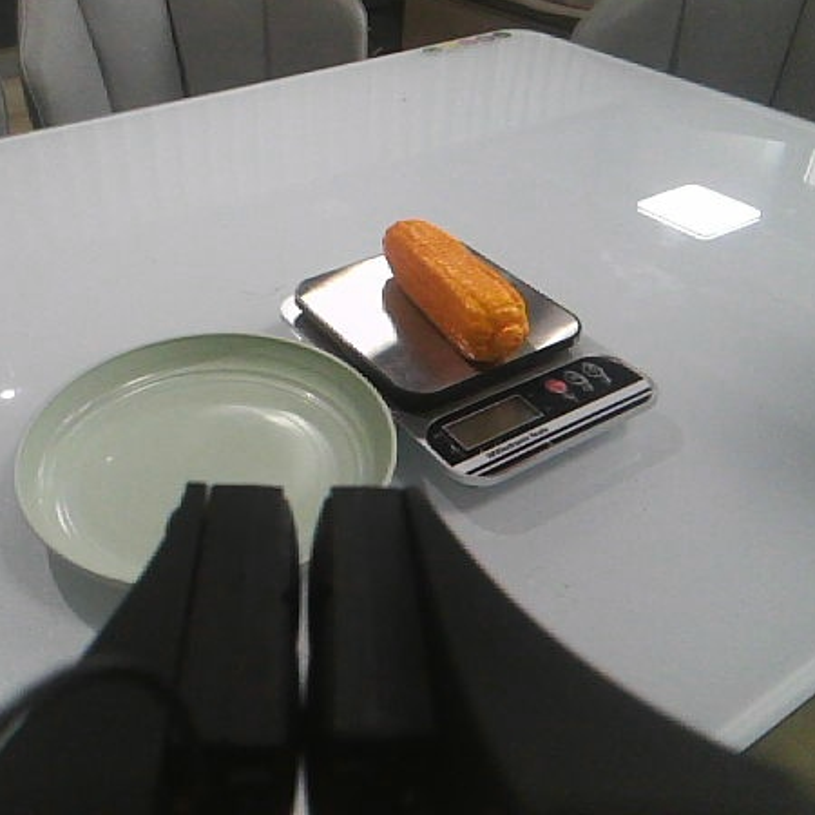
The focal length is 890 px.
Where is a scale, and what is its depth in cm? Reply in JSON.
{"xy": [491, 421], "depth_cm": 48.5}
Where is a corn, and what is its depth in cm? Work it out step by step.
Pixel: (459, 290)
Endpoints: (426, 315), (483, 259)
Apparent size = sqrt((483 - 426)^2 + (315 - 259)^2) = 80 px
True size: about 4.7 cm
Distance = focal length * true size / apparent size = 890 * 4.7 / 80 = 52.3 cm
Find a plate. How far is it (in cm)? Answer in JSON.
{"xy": [201, 408], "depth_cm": 52.3}
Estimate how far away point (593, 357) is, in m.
0.53
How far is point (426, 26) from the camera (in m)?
1.96
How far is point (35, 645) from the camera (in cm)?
40.2
